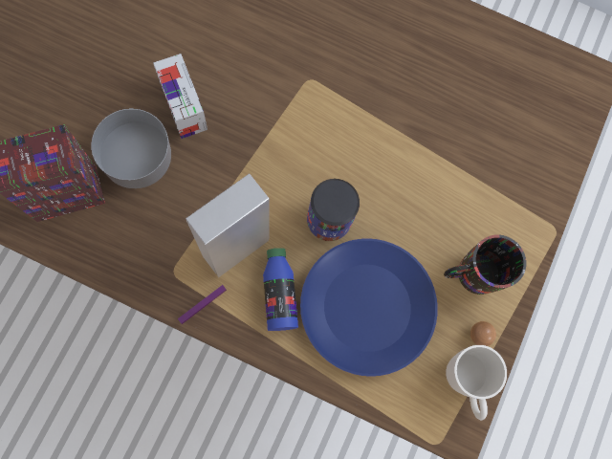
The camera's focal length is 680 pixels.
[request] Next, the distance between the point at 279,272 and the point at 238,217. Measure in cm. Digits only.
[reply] 20
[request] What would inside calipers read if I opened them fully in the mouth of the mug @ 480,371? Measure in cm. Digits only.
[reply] 7
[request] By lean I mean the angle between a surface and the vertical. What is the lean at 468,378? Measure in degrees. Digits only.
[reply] 90
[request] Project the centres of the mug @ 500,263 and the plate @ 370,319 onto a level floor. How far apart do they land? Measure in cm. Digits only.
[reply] 20
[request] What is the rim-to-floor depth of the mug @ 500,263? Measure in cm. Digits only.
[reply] 10
